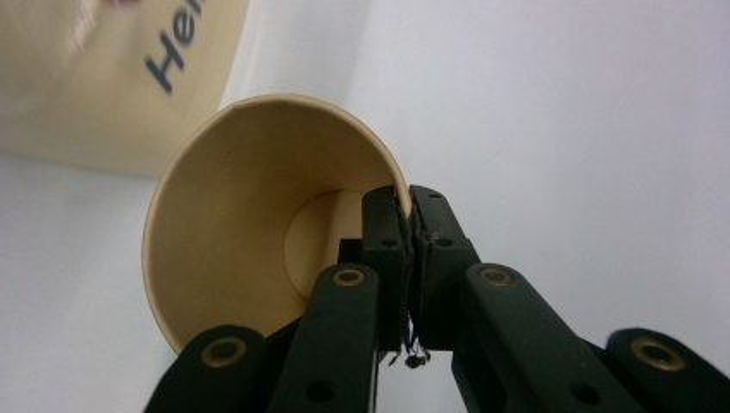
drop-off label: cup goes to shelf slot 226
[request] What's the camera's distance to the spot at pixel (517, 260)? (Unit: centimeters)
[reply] 17.8 centimeters
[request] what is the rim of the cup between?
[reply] the cup's rim is between the two fingers of the gripper.
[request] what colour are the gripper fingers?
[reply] black
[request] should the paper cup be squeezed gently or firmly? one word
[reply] gently
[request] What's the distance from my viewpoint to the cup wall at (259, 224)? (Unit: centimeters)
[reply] 16.2 centimeters
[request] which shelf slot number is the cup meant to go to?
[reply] slot 226
